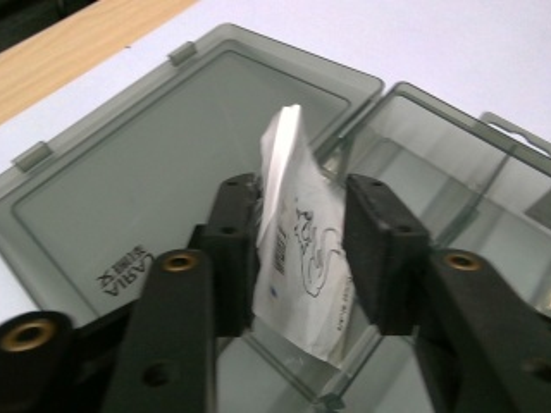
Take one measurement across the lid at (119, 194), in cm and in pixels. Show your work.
Actual size ≈ 20.4 cm
Opposite edges: (16, 273), (305, 53)
Size in the image = √((305 − 16)² + (273 − 53)²) = 363 px
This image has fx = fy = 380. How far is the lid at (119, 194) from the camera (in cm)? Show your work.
Distance from the camera = focal length × actual size ÷ size in the image = 380 × 20.4 ÷ 363 = 21.4 cm
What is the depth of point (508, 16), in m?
0.289
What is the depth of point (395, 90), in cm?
19.5
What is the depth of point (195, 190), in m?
0.206
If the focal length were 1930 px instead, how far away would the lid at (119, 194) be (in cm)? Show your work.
Distance from the camera = focal length × actual size ÷ size in the image = 1930 × 20.4 ÷ 363 = 108.5 cm
